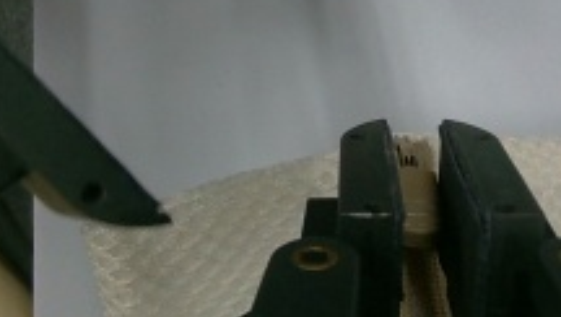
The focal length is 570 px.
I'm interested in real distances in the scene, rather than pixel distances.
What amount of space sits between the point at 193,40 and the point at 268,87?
0.031 m

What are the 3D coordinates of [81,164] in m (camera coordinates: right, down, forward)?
(-0.038, 0.001, 0.118)

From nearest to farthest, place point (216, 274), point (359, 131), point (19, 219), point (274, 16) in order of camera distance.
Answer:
point (359, 131) → point (216, 274) → point (274, 16) → point (19, 219)

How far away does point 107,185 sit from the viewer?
0.394 ft

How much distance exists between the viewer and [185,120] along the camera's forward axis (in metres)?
0.182

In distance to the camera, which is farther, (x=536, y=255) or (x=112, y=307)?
(x=112, y=307)

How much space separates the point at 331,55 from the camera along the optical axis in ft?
0.586

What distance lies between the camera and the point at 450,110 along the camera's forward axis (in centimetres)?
16.6

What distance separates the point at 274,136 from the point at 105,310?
0.067 metres

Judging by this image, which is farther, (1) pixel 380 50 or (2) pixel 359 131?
(1) pixel 380 50

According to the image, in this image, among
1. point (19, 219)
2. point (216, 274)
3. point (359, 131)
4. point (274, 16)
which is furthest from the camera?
point (19, 219)

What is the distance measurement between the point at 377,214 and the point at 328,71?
0.359ft

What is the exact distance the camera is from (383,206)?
0.075 meters

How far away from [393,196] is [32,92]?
0.245 feet

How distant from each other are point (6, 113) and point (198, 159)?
7.0 centimetres

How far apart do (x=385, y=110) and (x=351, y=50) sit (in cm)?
2.3

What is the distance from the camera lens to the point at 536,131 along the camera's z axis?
15.9cm

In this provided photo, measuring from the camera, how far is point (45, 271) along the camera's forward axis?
0.584ft

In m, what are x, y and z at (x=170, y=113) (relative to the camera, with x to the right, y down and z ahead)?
(-0.034, -0.015, 0.184)

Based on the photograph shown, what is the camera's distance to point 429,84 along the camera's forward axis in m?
0.169

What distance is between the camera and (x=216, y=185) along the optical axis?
0.163 metres

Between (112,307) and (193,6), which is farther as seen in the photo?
(193,6)

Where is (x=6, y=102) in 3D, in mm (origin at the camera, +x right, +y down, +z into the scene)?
(-50, -11, 113)
